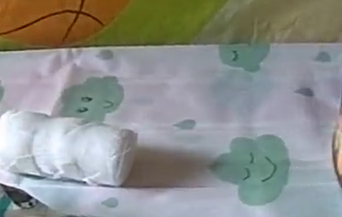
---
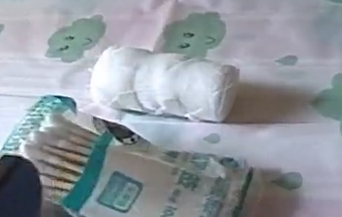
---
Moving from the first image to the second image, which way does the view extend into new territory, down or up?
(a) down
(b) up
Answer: (a)
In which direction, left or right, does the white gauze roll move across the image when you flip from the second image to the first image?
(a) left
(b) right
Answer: (a)
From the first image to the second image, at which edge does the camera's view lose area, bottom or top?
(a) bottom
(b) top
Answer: (b)
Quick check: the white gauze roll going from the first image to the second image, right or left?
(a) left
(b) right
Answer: (b)
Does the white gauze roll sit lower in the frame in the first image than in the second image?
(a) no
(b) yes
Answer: (b)
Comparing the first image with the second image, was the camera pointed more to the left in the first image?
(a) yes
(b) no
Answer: (b)
